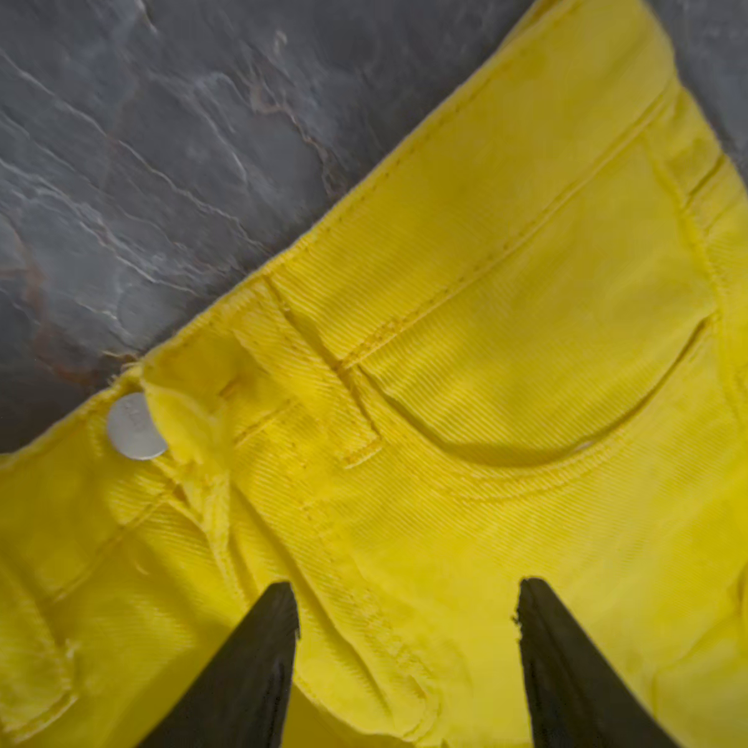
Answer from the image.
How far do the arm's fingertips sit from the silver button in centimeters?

about 7.7 cm

